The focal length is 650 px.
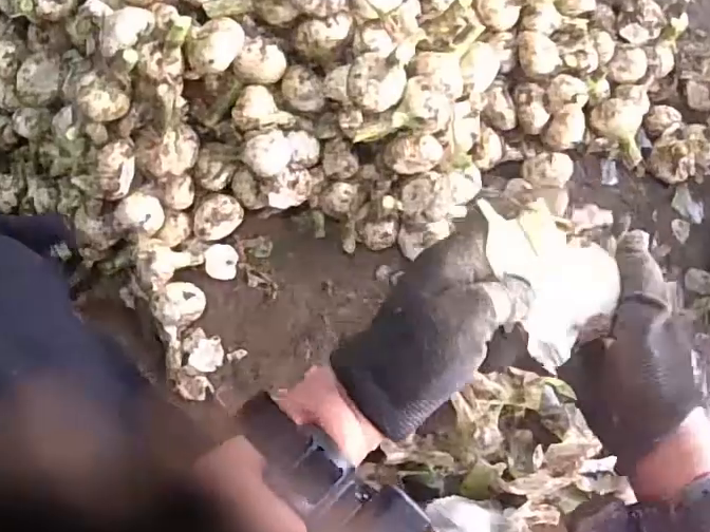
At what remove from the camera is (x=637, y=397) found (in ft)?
1.026

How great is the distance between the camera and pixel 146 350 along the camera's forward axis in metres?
0.651

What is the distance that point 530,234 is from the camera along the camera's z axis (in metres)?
0.328

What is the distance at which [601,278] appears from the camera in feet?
1.148

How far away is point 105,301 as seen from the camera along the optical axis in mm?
673

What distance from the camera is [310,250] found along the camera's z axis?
0.682m

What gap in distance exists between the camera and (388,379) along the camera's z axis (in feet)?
1.030

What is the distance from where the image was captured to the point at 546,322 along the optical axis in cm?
33.4
